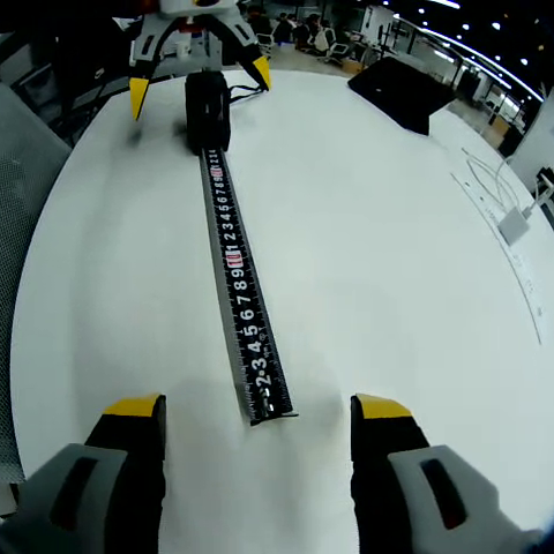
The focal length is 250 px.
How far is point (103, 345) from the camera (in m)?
0.14
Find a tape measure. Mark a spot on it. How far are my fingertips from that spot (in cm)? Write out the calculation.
Where the fingertips would meet: at (257, 395), depth ≈ 12.5 cm
Tape measure: at (249, 339), depth ≈ 13.4 cm
Forward = object depth − fingertip depth = 13.4 − 12.5 = 0.9 cm
Right of the fingertips ≈ -0.4 cm
Down from the fingertips ≈ -3.0 cm
Total distance = √(forward² + right² + down²) = √(0.9² + (-0.4)² + (-3.0)²) = 3.2 cm
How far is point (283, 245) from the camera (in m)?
0.18
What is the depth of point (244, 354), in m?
0.13
